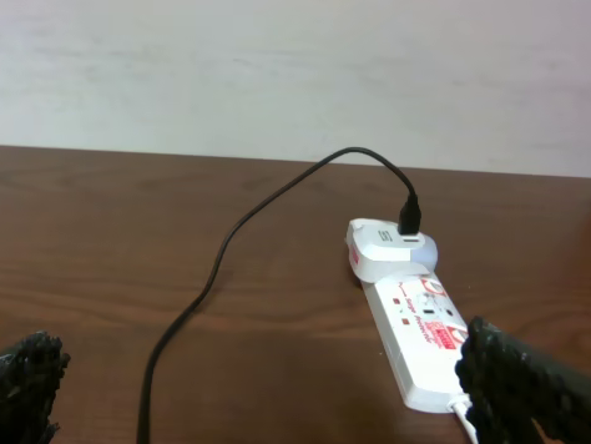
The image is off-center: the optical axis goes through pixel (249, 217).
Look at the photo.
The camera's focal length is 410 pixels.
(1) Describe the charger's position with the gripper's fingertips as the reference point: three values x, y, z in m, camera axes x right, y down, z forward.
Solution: 0.138, -0.035, 0.252
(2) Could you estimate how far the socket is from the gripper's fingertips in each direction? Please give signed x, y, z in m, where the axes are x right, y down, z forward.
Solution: 0.122, 0.045, 0.199
